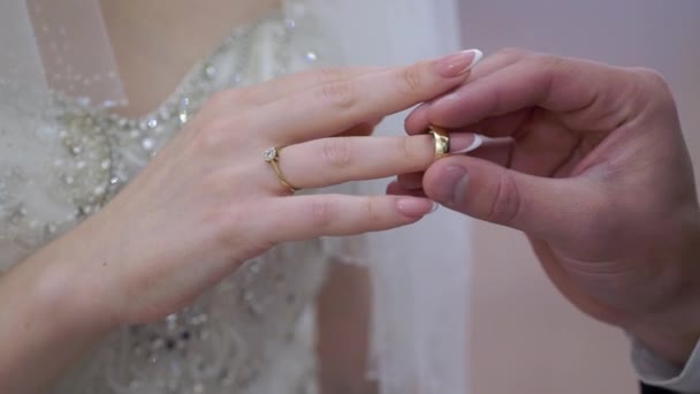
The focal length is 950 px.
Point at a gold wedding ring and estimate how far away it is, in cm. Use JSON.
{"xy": [275, 167], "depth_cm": 34.7}
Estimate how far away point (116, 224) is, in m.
0.367
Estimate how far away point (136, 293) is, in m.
0.364
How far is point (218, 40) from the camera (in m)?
0.457
